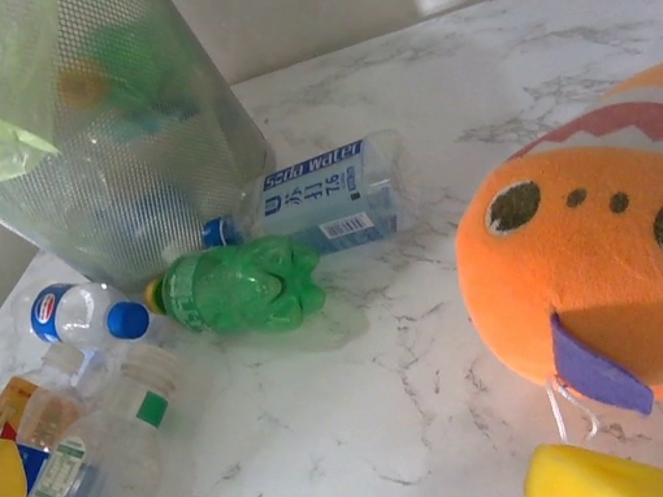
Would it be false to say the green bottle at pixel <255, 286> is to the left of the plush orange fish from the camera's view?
No.
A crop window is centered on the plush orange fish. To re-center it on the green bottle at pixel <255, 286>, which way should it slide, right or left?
Left.
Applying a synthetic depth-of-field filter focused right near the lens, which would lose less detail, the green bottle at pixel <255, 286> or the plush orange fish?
The plush orange fish.
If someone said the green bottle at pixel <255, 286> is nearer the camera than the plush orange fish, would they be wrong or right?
Wrong.
